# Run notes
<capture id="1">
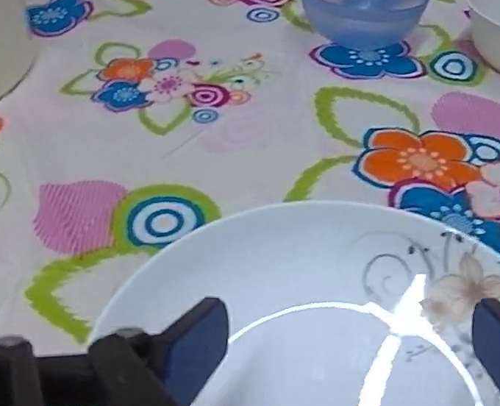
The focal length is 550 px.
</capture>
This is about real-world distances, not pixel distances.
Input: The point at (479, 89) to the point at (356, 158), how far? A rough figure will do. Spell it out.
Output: twelve centimetres
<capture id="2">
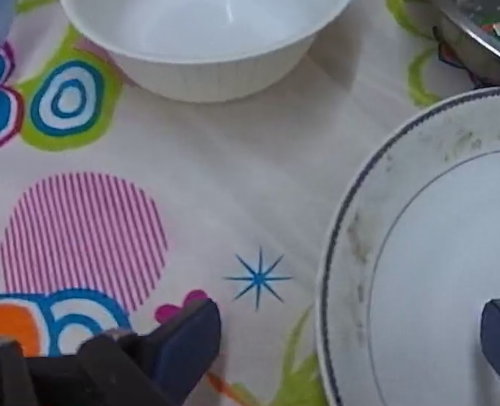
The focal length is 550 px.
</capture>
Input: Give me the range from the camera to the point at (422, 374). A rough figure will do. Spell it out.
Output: sixteen centimetres
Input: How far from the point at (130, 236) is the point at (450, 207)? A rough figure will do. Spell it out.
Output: eleven centimetres
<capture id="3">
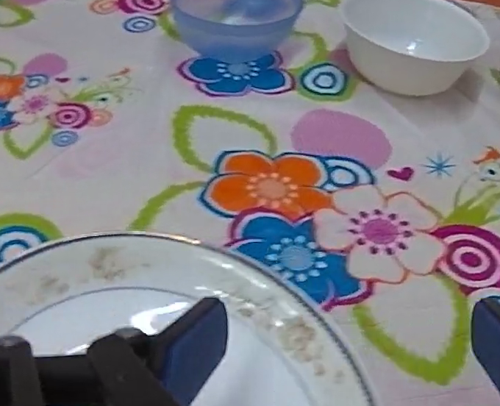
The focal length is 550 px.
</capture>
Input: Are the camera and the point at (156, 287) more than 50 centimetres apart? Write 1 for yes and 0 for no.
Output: 0
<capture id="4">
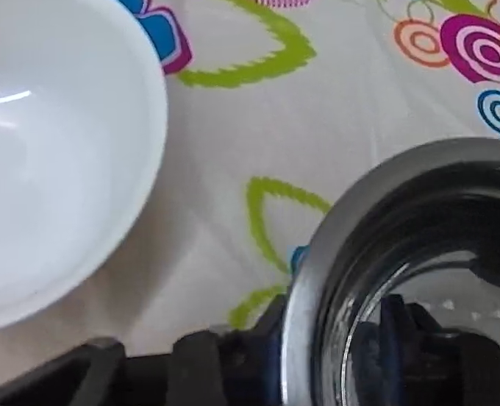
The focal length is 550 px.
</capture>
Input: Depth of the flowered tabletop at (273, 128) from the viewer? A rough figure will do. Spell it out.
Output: twenty centimetres
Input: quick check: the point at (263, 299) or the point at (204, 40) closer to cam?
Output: the point at (263, 299)
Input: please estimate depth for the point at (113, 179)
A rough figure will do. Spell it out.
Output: seventeen centimetres
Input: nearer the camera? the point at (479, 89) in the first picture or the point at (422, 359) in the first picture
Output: the point at (422, 359) in the first picture
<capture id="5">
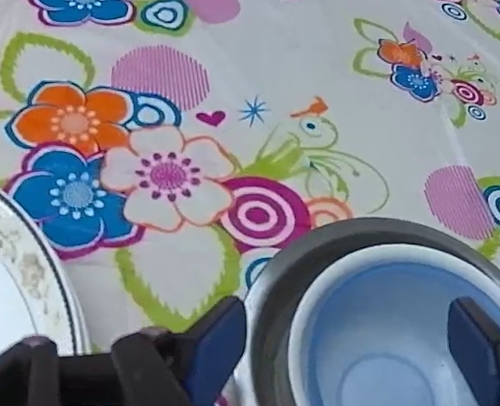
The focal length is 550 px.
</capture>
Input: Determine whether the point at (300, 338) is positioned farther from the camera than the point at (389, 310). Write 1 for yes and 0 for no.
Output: 0
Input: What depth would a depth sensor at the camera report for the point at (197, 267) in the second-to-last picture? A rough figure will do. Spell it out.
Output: seventeen centimetres
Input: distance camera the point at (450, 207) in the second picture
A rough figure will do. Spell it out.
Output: eighteen centimetres
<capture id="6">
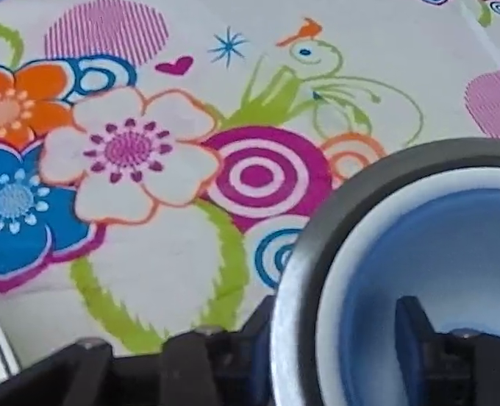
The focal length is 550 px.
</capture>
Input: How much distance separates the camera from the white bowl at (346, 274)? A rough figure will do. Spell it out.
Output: thirteen centimetres
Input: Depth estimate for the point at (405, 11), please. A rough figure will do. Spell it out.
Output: twenty-eight centimetres
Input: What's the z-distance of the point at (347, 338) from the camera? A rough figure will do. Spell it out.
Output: twelve centimetres
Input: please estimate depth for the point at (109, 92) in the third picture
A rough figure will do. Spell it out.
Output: thirty-six centimetres
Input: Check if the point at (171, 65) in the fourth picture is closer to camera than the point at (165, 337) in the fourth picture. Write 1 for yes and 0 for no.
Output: 0
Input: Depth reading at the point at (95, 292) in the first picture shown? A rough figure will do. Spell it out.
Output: twenty-four centimetres
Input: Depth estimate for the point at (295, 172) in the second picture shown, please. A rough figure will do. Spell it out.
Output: twenty centimetres
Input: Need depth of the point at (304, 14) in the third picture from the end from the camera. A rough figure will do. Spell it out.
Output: twenty-three centimetres
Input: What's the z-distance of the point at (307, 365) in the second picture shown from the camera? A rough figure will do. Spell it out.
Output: seventeen centimetres
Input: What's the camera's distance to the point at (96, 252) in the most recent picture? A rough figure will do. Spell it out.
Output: eighteen centimetres
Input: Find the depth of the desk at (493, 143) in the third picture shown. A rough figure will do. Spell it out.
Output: thirty-five centimetres
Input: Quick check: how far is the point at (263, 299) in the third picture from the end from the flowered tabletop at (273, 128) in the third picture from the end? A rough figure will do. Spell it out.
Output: seven centimetres
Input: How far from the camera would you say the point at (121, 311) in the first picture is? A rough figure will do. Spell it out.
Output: nineteen centimetres
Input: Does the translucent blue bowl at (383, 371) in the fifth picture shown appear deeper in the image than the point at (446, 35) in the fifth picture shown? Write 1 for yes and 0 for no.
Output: 0
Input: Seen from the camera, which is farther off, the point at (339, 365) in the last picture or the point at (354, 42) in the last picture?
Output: the point at (354, 42) in the last picture
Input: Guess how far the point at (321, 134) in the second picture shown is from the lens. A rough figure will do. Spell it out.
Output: twenty-one centimetres
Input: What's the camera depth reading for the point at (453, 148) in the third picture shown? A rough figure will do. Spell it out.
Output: thirty-four centimetres
